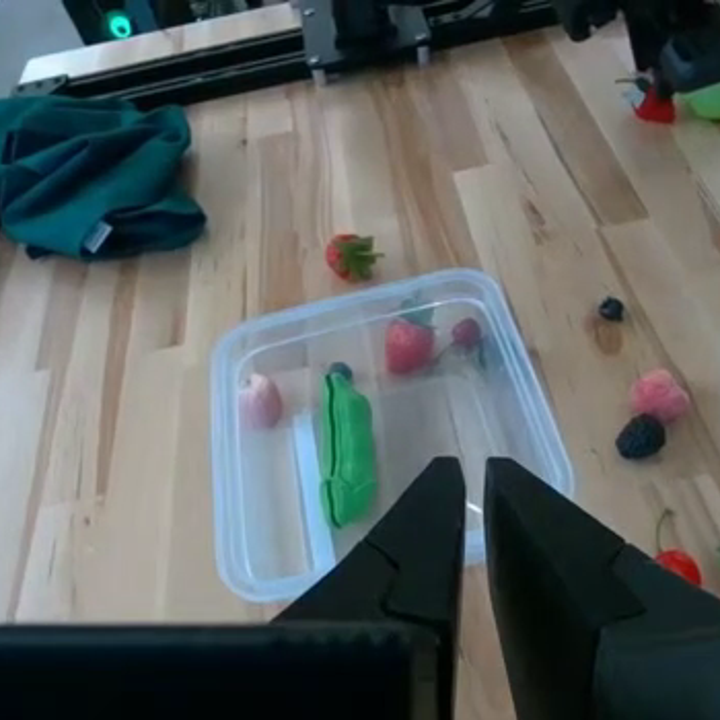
Considering the strawberry at x=350, y=258 and the container at x=465, y=410, the object farther from the gripper's fingertips is the strawberry.
In the image, the sideways direction toward the small dark berry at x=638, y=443 for the gripper is right.
To line the green pod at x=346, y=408 up with the gripper, the robot's other arm would have to move it in this image to the right.
In image terms, the vertical direction the strawberry at x=350, y=258 must move to reach the small dark berry is down.
